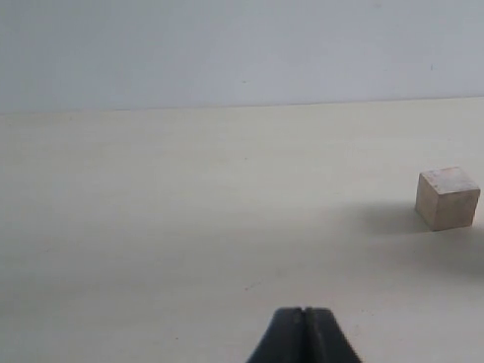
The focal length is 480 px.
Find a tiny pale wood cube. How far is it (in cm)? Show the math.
Pixel: (448, 194)
Edges: (416, 203), (479, 194)
Apparent span = sqrt((479 - 416)^2 + (203 - 194)^2) = 64 px
Real span: about 5.7 cm
Distance from the camera = focal length * real span / apparent span = 480 * 5.7 / 64 = 42.8 cm
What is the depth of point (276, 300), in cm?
36.8
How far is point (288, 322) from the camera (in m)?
0.107
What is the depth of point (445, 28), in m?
0.624
